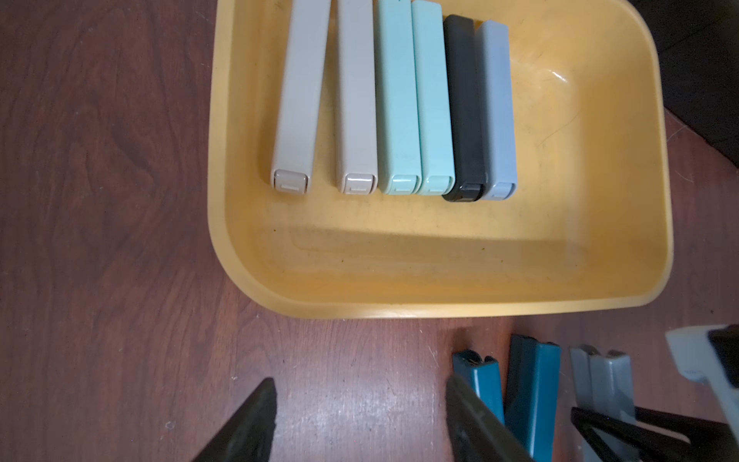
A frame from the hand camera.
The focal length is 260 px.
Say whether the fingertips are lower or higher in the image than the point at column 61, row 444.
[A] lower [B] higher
B
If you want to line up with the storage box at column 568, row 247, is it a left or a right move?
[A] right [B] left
A
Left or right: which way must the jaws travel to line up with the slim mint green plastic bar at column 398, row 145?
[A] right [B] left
A
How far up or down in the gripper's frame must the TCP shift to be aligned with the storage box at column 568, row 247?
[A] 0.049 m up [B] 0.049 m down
B
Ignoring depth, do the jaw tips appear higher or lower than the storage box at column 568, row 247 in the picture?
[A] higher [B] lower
B
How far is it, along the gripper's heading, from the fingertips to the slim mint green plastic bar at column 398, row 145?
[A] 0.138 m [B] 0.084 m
A
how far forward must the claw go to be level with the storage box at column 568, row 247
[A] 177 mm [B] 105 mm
A
